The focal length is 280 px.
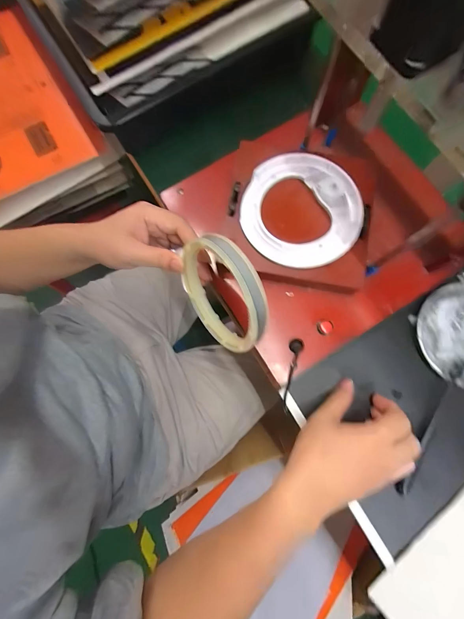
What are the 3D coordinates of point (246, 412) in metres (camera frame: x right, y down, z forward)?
(0.026, 0.195, 0.523)

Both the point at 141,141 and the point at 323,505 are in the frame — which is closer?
the point at 323,505

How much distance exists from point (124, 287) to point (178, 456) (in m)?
0.327

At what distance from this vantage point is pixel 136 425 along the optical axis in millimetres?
423

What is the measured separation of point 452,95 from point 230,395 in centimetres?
48.9

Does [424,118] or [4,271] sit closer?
[424,118]

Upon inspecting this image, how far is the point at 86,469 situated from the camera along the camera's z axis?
29.2cm

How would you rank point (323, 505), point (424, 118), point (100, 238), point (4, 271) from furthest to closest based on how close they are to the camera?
point (4, 271), point (100, 238), point (323, 505), point (424, 118)

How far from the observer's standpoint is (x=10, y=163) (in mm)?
485

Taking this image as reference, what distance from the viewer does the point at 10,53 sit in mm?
500

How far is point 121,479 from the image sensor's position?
410 mm

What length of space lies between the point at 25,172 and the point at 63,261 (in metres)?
0.298

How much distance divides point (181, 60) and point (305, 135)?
0.604 ft

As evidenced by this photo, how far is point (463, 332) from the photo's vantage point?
35.5 centimetres

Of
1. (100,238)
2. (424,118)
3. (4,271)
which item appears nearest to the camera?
(424,118)

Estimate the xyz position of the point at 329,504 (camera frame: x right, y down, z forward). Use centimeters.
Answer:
(9.4, 18.9, 26.8)

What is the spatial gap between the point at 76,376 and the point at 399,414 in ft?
1.303

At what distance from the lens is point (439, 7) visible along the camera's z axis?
149 mm

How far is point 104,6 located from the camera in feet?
0.897

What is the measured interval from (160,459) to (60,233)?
371 mm

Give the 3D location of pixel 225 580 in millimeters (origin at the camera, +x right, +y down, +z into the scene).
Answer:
(-6, 240, 245)

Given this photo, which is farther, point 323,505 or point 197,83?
point 197,83

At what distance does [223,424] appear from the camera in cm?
51.6
